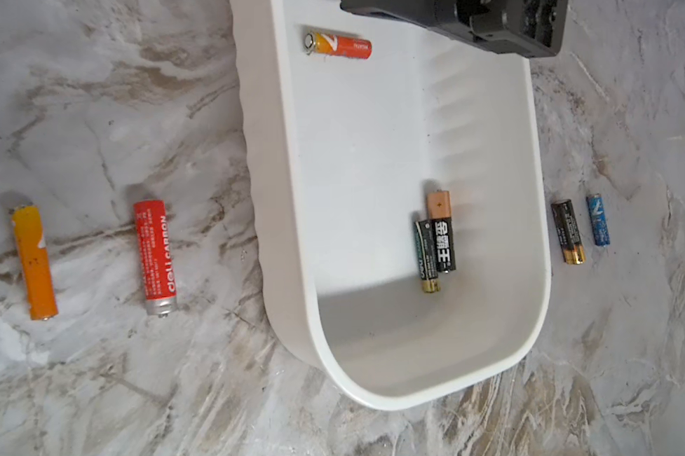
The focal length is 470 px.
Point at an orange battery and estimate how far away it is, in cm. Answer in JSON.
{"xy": [29, 235], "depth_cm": 18.9}
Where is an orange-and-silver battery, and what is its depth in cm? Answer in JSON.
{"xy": [319, 42], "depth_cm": 26.4}
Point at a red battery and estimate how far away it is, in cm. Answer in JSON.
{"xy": [151, 214], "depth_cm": 20.9}
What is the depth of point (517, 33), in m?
0.177
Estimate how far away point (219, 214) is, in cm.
24.0
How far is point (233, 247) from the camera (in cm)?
24.3
